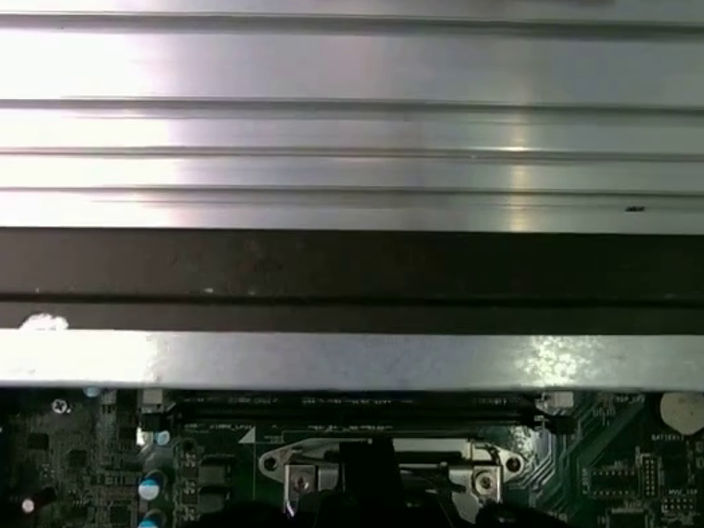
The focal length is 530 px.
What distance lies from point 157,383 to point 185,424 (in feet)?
0.518

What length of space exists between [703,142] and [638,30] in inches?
2.38

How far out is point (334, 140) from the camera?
24.2 cm

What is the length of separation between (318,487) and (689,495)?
5.76 inches

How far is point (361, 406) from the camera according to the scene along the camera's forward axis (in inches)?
8.16

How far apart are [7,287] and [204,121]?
7.62 inches

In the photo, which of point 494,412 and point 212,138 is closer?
point 494,412

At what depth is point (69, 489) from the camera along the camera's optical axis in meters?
0.201

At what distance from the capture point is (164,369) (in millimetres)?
60

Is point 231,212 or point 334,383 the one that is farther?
point 231,212

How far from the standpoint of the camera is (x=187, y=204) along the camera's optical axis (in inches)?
9.48

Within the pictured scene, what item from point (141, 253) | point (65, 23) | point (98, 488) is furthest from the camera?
point (65, 23)

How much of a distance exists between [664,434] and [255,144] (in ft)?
0.686

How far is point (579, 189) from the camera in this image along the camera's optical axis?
24.9cm

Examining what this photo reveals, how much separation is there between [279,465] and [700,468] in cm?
16.6

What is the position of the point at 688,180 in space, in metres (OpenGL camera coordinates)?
(0.157, 0.039, -0.251)

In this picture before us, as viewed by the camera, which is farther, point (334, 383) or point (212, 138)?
point (212, 138)

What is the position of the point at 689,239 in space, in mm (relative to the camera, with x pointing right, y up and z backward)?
(39, 3, -63)

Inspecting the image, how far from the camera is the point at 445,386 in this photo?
0.061 meters

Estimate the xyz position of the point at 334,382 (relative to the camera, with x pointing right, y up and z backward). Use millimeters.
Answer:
(-2, -14, -61)

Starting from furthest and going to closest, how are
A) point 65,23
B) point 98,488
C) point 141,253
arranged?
point 65,23, point 98,488, point 141,253

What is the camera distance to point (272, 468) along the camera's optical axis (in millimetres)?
204

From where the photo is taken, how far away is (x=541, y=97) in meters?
0.245
